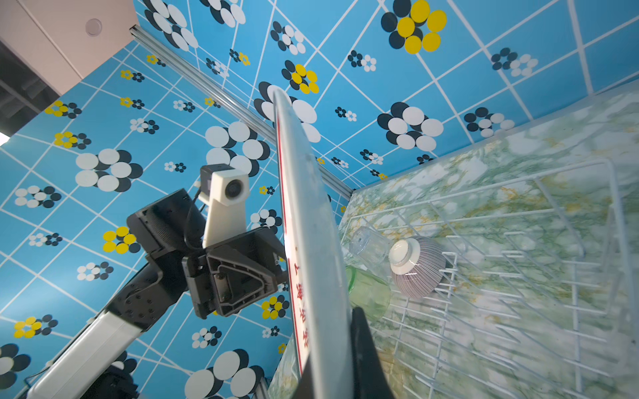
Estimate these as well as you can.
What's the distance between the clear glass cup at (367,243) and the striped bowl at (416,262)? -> around 11.4 cm
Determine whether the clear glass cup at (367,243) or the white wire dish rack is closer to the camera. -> the white wire dish rack
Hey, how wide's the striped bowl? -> around 9.1 cm
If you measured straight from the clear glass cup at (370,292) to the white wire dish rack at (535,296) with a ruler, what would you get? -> around 24.8 cm
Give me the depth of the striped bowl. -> around 38.5 cm
